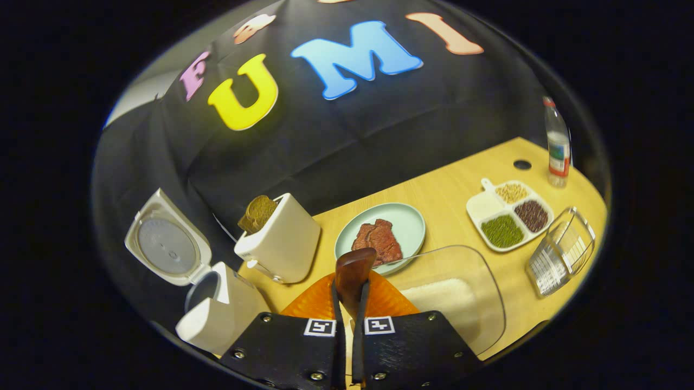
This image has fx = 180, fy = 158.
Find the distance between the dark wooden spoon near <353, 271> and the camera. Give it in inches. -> ~3.7 in.
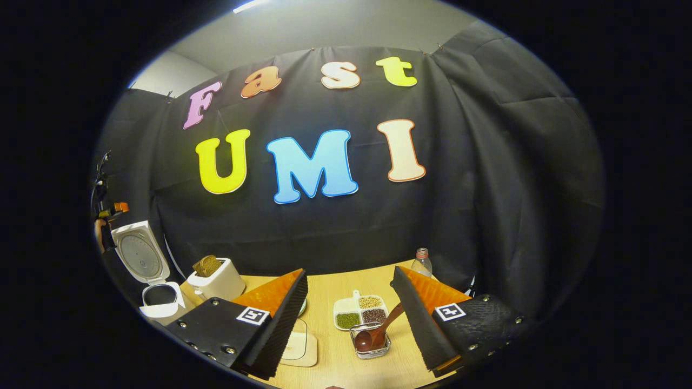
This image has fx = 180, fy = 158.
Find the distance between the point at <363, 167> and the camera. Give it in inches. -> ~27.8 in.
